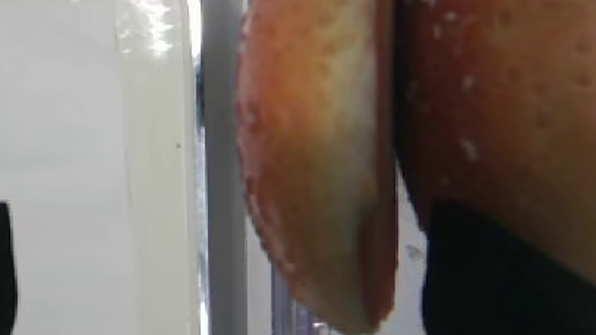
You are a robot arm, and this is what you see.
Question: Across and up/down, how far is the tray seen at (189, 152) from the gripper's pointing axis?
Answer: 0.9 centimetres to the left, 2.8 centimetres down

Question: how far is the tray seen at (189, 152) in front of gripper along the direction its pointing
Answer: approximately 9.5 centimetres

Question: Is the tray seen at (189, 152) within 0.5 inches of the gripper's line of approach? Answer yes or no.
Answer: no

